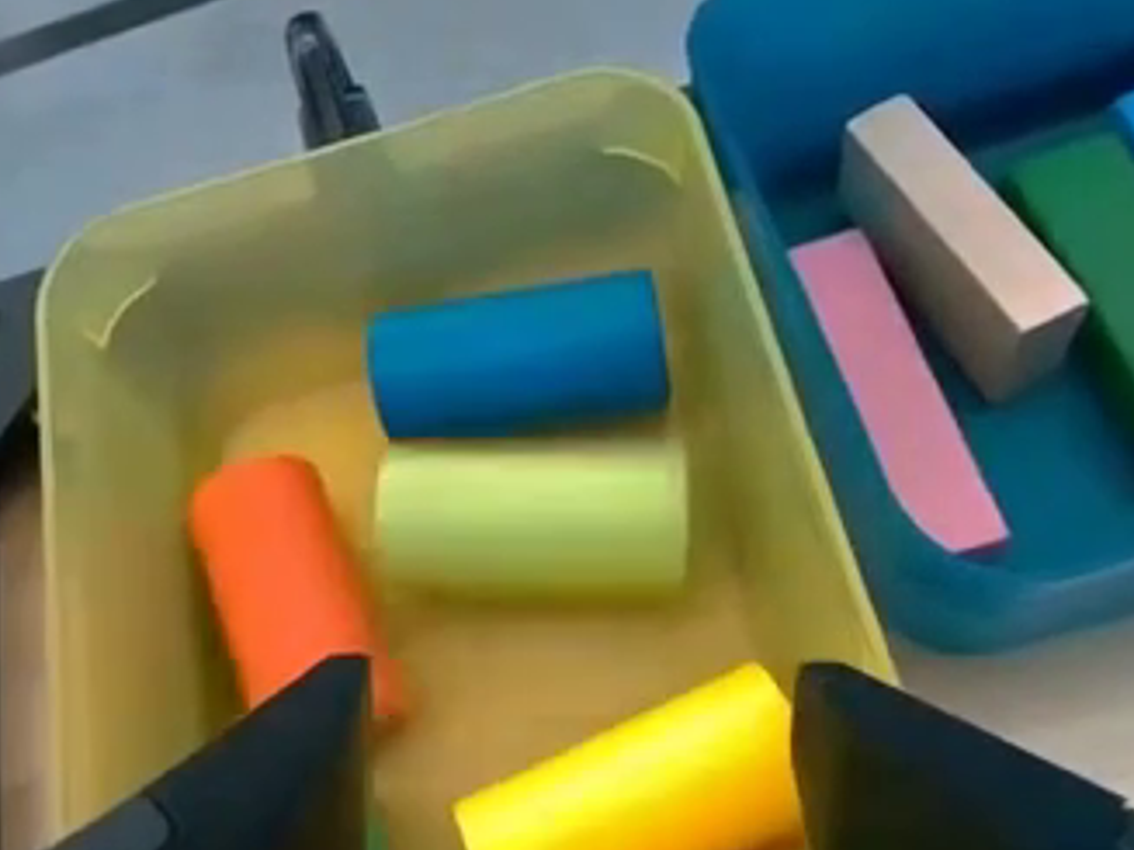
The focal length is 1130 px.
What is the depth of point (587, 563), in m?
0.219
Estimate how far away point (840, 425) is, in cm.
18.2
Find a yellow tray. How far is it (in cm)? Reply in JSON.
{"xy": [216, 293], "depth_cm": 24.2}
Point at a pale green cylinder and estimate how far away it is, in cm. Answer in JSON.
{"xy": [549, 522], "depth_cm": 21.8}
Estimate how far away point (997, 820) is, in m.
0.072
